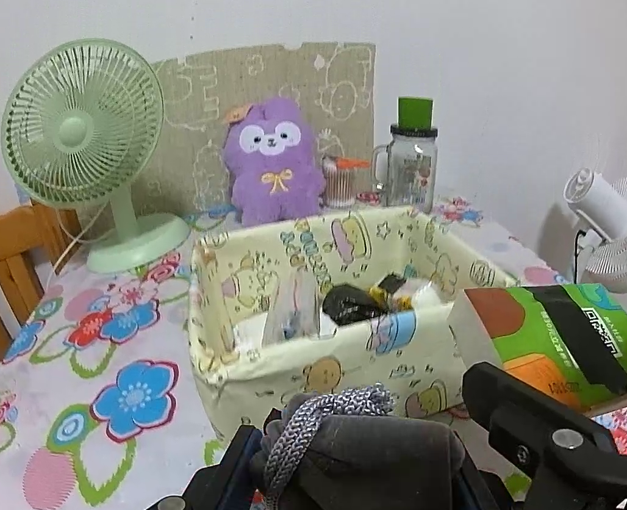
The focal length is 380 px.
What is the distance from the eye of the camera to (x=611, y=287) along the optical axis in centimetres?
61.7

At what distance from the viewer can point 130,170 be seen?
1.416 feet

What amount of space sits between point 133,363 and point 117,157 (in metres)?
0.248

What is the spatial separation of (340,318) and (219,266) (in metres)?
0.109

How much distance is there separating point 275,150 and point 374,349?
41.9 cm

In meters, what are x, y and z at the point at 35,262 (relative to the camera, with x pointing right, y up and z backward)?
(-0.571, 0.023, -0.620)

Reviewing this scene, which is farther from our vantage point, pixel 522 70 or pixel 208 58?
pixel 522 70

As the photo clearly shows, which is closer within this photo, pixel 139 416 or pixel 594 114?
pixel 139 416

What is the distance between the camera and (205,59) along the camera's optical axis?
0.554 metres

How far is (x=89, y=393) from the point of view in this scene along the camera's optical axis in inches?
11.09

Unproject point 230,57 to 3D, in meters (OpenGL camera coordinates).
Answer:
(-0.142, 0.341, -0.562)

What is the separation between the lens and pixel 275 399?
0.180m

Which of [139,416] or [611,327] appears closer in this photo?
[611,327]

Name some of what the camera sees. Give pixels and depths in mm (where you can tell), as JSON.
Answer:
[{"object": "green desk fan", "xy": [83, 137], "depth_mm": 364}, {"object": "clear plastic wrapper", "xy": [293, 308]}, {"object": "open cream fabric bin", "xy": [269, 363], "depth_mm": 168}]

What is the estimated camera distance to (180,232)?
556 mm

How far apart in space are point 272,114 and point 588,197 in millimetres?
606

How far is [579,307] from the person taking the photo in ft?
0.373

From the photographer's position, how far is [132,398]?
0.275 meters
